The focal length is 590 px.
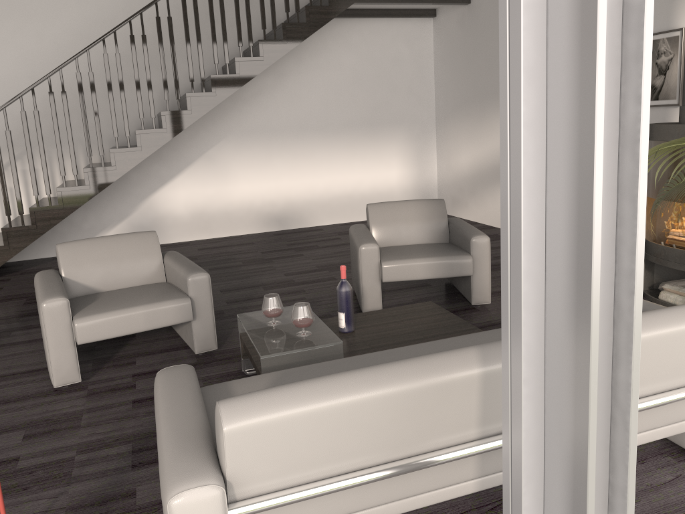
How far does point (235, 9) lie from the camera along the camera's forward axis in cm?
631

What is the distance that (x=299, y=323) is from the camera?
2.90 m

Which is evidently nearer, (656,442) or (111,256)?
(656,442)

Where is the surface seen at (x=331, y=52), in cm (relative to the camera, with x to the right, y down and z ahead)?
(-14, -236, 772)

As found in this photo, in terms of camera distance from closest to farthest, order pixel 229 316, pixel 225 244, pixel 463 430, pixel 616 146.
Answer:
pixel 616 146, pixel 463 430, pixel 229 316, pixel 225 244

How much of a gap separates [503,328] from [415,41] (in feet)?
24.3

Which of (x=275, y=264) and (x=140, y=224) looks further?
(x=140, y=224)

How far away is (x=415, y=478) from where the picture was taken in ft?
5.84

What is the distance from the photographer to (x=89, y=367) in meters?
3.62

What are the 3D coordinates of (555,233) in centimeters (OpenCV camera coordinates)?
(41, 0, 114)

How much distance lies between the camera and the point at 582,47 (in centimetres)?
102

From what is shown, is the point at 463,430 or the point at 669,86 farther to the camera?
the point at 669,86

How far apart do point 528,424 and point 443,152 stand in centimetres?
727

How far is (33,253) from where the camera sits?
6.95m

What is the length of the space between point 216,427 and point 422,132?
7.22 m

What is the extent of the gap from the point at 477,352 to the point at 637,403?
1.94 ft

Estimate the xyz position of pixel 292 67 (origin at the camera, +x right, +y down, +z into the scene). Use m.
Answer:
(-0.64, -2.13, 7.59)

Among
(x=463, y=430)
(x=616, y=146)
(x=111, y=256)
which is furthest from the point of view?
(x=111, y=256)

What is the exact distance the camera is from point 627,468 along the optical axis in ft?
3.84

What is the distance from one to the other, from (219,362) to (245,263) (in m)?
2.59

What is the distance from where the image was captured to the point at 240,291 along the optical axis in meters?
5.09

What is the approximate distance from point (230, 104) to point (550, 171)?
670 centimetres

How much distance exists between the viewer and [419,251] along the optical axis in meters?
4.31
